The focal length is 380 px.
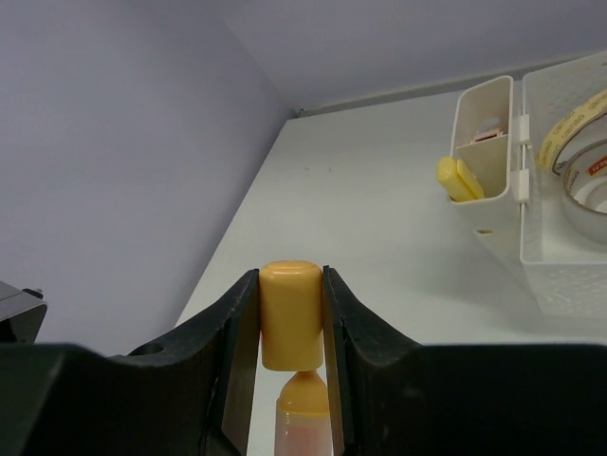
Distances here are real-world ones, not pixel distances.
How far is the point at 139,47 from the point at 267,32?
0.214 meters

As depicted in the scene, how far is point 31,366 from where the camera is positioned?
0.033m

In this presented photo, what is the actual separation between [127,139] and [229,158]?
18.6cm

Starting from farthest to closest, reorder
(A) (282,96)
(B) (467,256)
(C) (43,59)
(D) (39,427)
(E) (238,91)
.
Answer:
(A) (282,96) → (E) (238,91) → (C) (43,59) → (B) (467,256) → (D) (39,427)

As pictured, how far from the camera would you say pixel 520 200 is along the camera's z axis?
278mm

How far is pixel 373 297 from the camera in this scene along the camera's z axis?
0.434 meters

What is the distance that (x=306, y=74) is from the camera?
69.9cm

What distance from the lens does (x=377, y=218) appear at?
0.496 meters

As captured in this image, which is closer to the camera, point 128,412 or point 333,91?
point 128,412

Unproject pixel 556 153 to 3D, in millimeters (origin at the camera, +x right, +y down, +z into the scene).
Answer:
(222, -68, 328)

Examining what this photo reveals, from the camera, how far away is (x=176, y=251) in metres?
0.643

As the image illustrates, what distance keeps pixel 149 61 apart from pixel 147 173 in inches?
6.84

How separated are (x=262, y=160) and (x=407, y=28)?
1.170 feet

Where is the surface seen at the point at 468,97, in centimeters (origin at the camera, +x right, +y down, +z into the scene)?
(14.6, -11.9, 33.3)

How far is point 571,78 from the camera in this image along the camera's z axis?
334 mm

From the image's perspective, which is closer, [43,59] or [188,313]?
[43,59]

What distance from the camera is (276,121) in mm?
775
